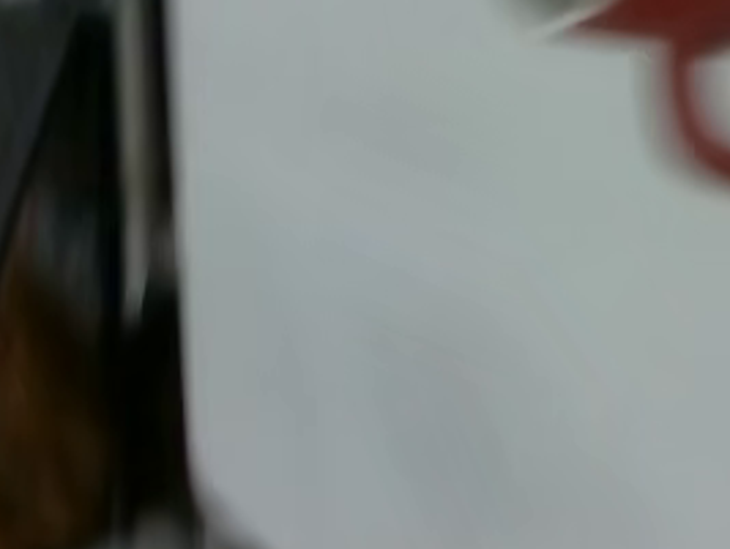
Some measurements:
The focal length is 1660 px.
Identify whichever of the spot at pixel (296, 148) and the spot at pixel (66, 345) lies farther from the camera.
Answer:
the spot at pixel (66, 345)
closer to camera: the spot at pixel (179, 184) or the spot at pixel (64, 304)?
Answer:
the spot at pixel (179, 184)
Depth reading at the spot at pixel (591, 430) in inches?
Answer:
20.5 in
How far apart are the spot at pixel (277, 386) and the spot at pixel (179, 184) in real space, point to point in inches?
Answer:
7.4 in
what depth is the spot at pixel (438, 542) at
Use inches.
Answer:
25.4 in
How far does the camera sit from the spot at pixel (277, 386) in inches?
Answer:
32.0 in
